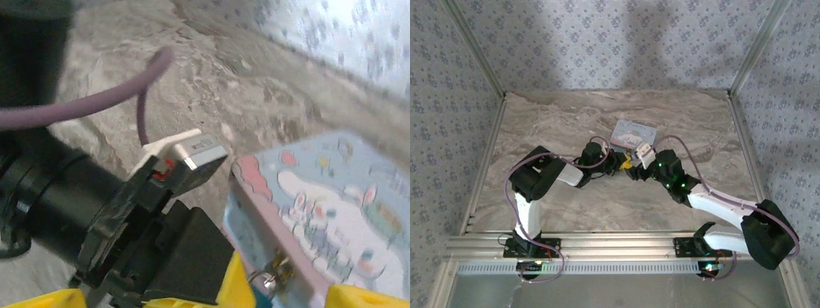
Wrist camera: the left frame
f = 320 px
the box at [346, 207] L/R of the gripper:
Right.
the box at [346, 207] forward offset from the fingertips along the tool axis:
0.124 metres.
